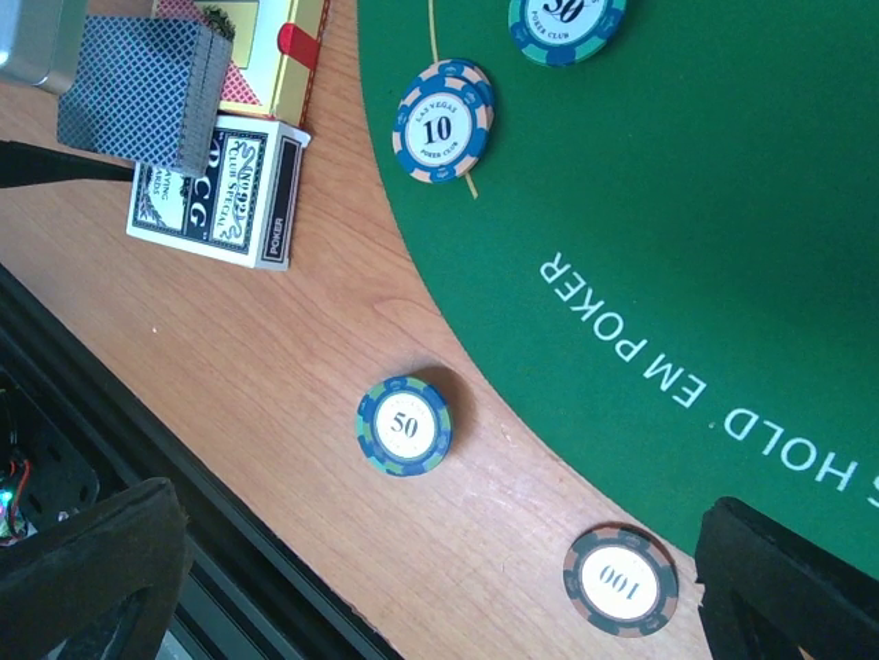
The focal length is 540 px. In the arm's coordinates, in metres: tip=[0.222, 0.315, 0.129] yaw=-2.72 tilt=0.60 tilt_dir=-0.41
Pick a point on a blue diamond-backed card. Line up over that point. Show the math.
Blue diamond-backed card: pixel (142, 102)
Going straight down, the gripper lands at: (576, 415)
Offset right in the image ~ -0.185 m
Offset up in the image ~ 0.132 m
Image right, in the arm's axes = (cos(yaw), sin(yaw)) = (cos(-2.72), sin(-2.72)) = (-0.912, -0.409)
Image up, in the arm's axes = (-sin(yaw), cos(yaw)) = (0.409, -0.912)
Move = offset right * image right + offset up * image up = -0.185 * (-0.912, -0.409) + 0.132 * (0.409, -0.912) = (0.223, -0.045) m
Target = tip + move = (0.222, 0.315) + (0.223, -0.045) = (0.445, 0.270) m
Distance to move = sqrt(0.223**2 + (-0.045)**2) = 0.227 m
Lined up to begin with (within 0.02 m)? 0.227 >= 0.02, so no
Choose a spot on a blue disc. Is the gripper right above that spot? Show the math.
Blue disc: pixel (559, 33)
Going straight down, the gripper lands at: (576, 415)
Offset right in the image ~ -0.003 m
Offset up in the image ~ 0.134 m
Image right, in the arm's axes = (cos(yaw), sin(yaw)) = (cos(-2.72), sin(-2.72)) = (-0.912, -0.409)
Image up, in the arm's axes = (-sin(yaw), cos(yaw)) = (0.409, -0.912)
Move = offset right * image right + offset up * image up = -0.003 * (-0.912, -0.409) + 0.134 * (0.409, -0.912) = (0.058, -0.121) m
Target = tip + move = (0.222, 0.315) + (0.058, -0.121) = (0.280, 0.194) m
Distance to move = sqrt(0.058**2 + (-0.121)**2) = 0.134 m
Lined up (within 0.02 m)? 0.134 >= 0.02, so no
